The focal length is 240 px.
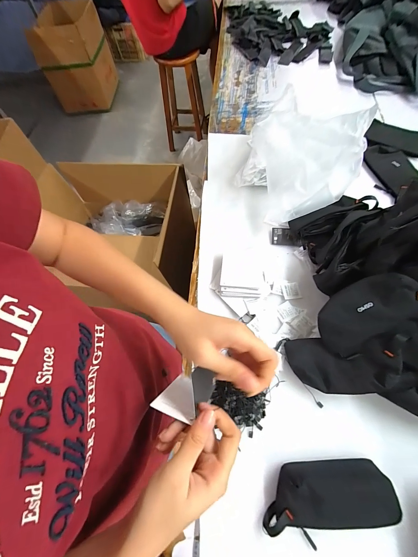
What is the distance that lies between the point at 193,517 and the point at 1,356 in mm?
198

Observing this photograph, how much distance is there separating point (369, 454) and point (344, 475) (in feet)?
0.260

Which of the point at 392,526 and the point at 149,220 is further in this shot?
the point at 149,220

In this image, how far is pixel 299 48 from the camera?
1165mm

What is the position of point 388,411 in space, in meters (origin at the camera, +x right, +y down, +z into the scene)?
(0.328, 0.244, 0.447)

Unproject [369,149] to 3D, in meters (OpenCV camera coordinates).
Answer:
(0.506, -0.405, 0.769)

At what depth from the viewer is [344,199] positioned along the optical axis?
63.3 cm

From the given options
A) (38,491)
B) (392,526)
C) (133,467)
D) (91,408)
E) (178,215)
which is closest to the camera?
(38,491)

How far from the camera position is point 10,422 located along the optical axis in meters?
0.160

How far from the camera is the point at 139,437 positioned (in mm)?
278

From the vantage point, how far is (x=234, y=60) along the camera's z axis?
3.761 feet

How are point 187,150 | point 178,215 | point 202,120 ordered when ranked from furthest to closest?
point 202,120, point 187,150, point 178,215

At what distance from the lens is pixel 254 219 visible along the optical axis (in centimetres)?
67.6

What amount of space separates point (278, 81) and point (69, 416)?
1.390 meters

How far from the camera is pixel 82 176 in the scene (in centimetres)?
113.9

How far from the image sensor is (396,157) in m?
0.739

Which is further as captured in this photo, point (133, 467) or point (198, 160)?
point (198, 160)

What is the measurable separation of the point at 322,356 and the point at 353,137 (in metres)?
0.464

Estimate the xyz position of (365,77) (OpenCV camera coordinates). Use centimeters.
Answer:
(64.1, -82.6, 100.4)

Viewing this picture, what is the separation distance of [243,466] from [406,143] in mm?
1002

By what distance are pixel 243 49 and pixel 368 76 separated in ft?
1.910

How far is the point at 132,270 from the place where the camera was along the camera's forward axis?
31.1 centimetres

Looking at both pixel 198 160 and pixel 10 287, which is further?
pixel 198 160
